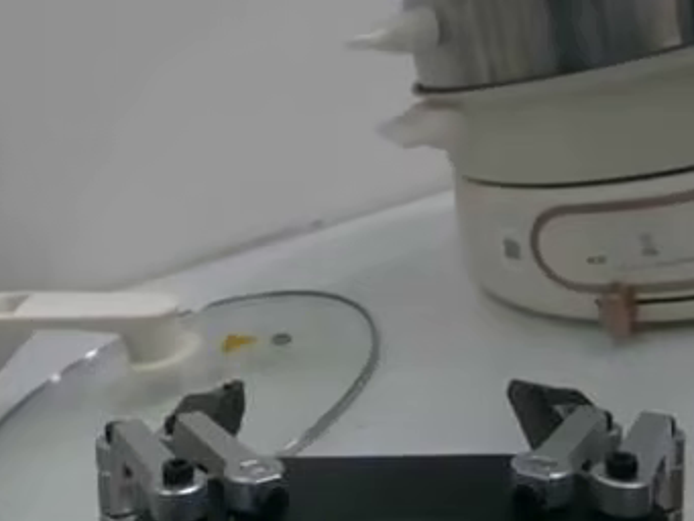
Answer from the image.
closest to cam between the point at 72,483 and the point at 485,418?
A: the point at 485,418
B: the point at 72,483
A
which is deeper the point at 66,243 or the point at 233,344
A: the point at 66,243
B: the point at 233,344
A
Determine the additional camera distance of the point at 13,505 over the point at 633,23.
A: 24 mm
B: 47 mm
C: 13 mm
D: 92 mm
D
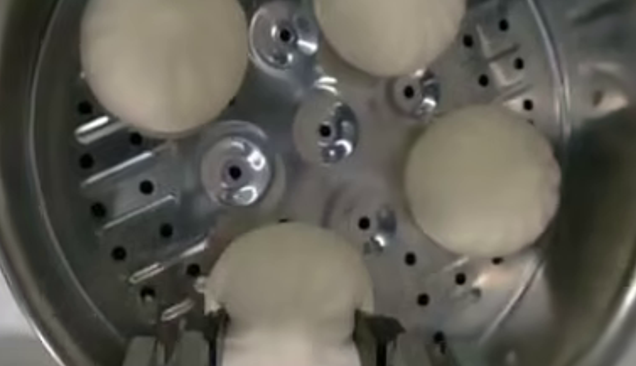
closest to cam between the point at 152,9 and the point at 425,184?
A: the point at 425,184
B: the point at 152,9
B
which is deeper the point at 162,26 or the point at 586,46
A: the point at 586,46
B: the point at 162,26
A
